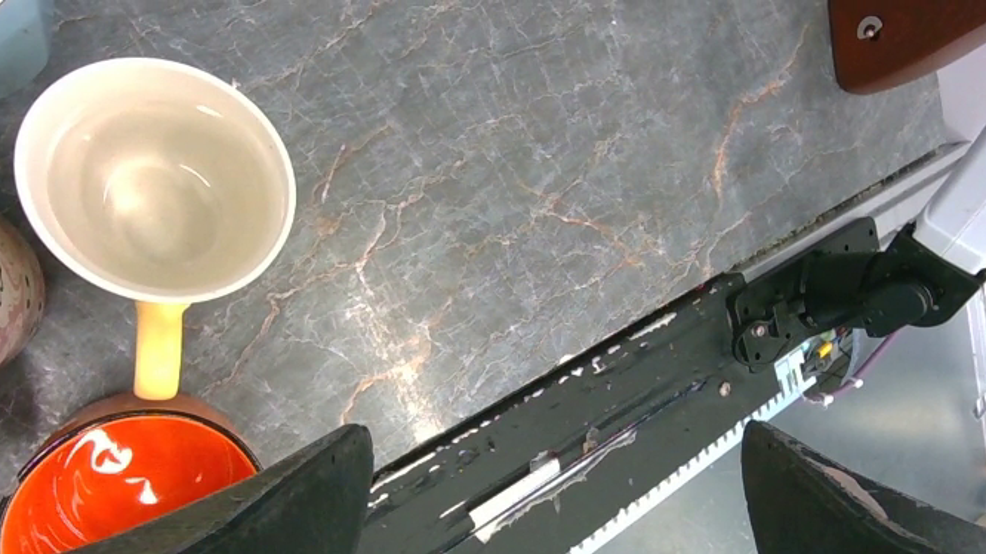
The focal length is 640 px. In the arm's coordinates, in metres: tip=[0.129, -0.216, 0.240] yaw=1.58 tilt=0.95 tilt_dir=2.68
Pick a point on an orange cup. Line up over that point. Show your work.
Orange cup: pixel (139, 455)
Spot straight below the gripper: (325, 367)
Gap right in the image: about -0.084 m
Gap up in the image: about -0.022 m
Image right, in the arm's axes = (cos(yaw), sin(yaw)) = (cos(1.58), sin(1.58)) = (-0.009, 1.000)
Image up, in the arm's axes = (-sin(yaw), cos(yaw)) = (-1.000, -0.009)
Move = gap right * image right + gap up * image up = -0.084 * (-0.009, 1.000) + (-0.022) * (-1.000, -0.009) = (0.023, -0.084) m
Goal = tip + move = (0.129, -0.216) + (0.023, -0.084) = (0.152, -0.300) m
Length of the move = sqrt(0.023^2 + (-0.084)^2) = 0.087 m
Lined up already (within 0.02 m)? 0.087 >= 0.02, so no
